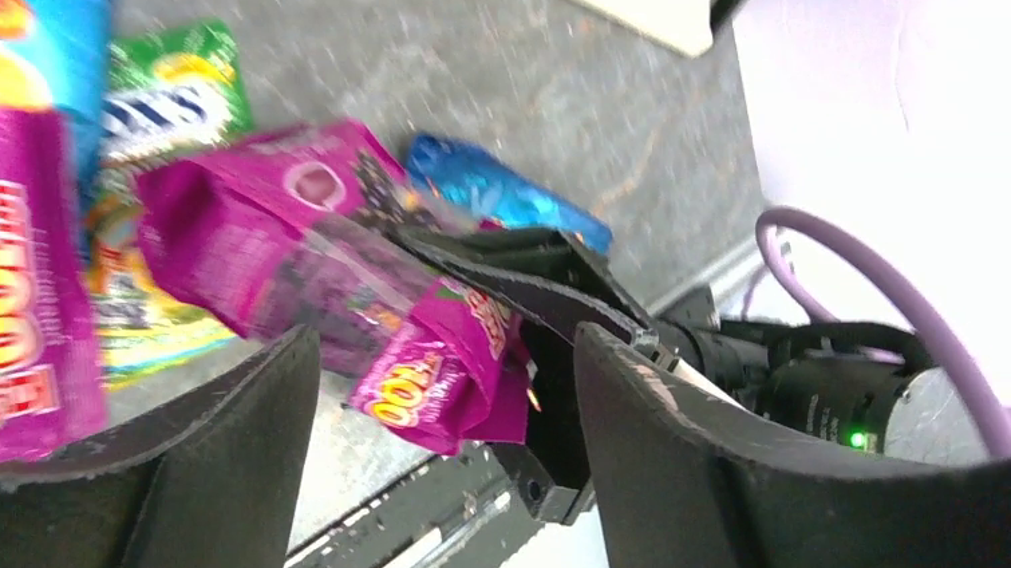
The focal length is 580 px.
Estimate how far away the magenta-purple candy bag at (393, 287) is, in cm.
22.3
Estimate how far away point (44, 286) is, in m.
0.202
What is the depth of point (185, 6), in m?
0.313
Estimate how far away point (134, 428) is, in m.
0.085
